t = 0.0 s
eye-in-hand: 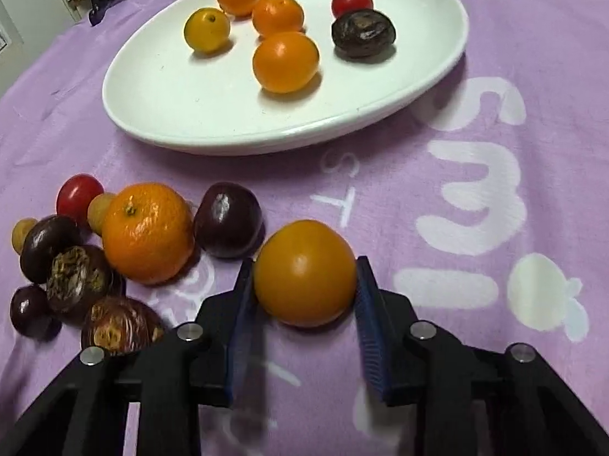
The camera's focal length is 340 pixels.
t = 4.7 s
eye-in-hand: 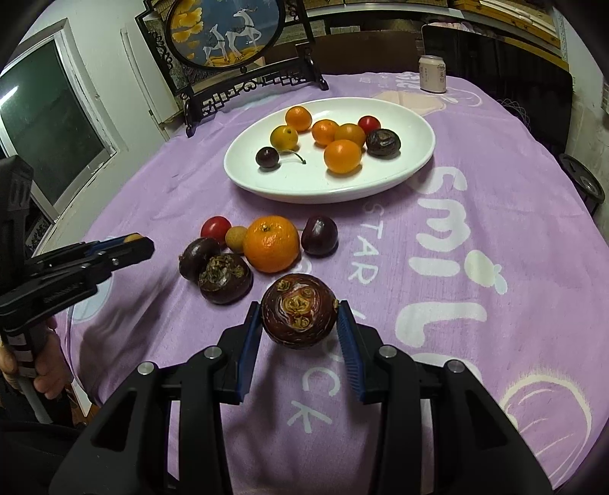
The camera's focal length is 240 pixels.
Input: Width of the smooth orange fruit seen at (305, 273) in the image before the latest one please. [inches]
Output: roughly 1.4 inches
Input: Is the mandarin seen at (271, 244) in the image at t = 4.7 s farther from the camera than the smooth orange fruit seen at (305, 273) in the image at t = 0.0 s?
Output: yes
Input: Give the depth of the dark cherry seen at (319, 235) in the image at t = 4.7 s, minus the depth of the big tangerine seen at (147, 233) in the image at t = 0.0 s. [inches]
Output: 2.0 inches
